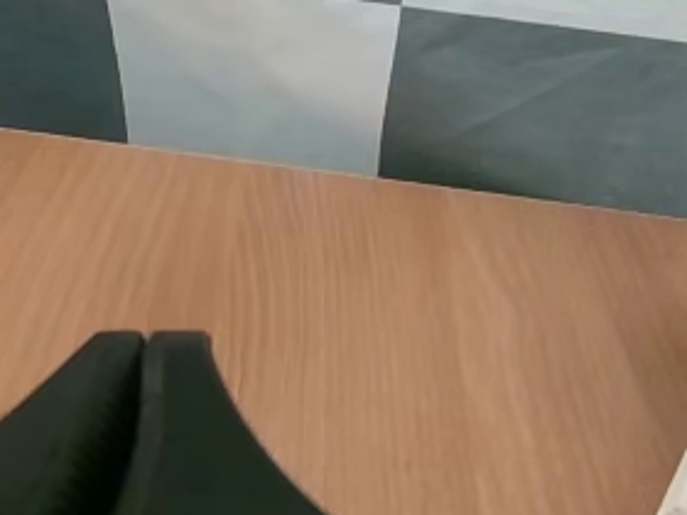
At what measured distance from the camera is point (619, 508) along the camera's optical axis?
31.3cm

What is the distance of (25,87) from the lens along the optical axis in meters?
0.476

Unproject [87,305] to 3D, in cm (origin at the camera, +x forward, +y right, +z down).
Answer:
(35.3, -9.6, 1.8)

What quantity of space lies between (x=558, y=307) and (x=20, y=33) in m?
0.288

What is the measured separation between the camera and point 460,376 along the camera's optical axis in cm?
35.2

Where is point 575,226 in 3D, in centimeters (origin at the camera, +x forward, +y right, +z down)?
(45.0, 10.6, -1.5)

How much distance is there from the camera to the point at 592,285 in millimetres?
411

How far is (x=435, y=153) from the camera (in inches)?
18.31

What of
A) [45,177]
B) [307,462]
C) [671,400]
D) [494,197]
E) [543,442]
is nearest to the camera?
[307,462]

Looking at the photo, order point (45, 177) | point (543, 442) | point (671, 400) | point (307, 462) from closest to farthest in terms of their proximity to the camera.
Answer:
point (307, 462), point (543, 442), point (671, 400), point (45, 177)

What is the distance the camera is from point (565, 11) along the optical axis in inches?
17.44

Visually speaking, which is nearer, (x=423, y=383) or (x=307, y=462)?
(x=307, y=462)

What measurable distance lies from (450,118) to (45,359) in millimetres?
226

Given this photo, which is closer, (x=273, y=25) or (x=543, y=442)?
(x=543, y=442)

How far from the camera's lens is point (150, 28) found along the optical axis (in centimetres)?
44.9

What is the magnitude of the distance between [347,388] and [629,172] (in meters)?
0.205

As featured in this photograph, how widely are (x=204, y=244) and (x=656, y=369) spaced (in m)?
0.182

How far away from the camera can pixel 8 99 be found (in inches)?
18.93

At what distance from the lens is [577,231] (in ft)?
1.462

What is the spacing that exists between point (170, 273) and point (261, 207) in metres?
0.065

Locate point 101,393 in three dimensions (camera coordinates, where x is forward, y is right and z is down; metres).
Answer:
(0.108, -0.027, 0.015)

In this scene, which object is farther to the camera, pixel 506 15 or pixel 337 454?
pixel 506 15

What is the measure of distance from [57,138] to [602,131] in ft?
0.852
